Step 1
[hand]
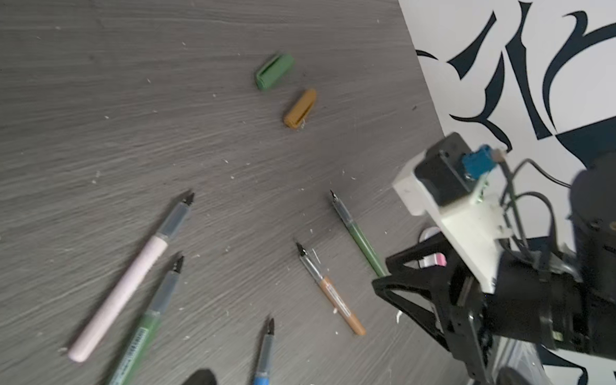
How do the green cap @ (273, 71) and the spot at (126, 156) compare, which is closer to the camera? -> Looking at the green cap @ (273, 71) and the spot at (126, 156), the camera sits closer to the spot at (126, 156).
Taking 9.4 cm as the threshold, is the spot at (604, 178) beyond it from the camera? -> Yep
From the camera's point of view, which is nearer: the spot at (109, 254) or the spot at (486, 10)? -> Between the spot at (109, 254) and the spot at (486, 10), the one closer to the camera is the spot at (109, 254).
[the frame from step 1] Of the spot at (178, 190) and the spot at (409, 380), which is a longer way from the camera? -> Between the spot at (178, 190) and the spot at (409, 380), the greater distance from the camera belongs to the spot at (409, 380).
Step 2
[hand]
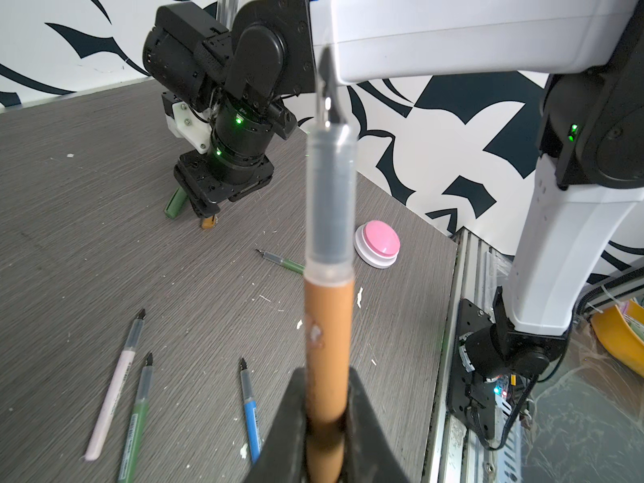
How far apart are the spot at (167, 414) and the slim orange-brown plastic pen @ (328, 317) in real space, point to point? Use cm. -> The 3D distance between the spot at (167, 414) and the slim orange-brown plastic pen @ (328, 317) comes to 29.2 cm.
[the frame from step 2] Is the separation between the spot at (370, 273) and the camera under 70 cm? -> Yep
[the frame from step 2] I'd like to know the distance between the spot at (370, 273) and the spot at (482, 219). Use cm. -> Straight-line distance, the spot at (370, 273) to the spot at (482, 219): 34.5 cm.
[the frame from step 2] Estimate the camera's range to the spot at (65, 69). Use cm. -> The camera's distance to the spot at (65, 69) comes out to 43.4 cm.
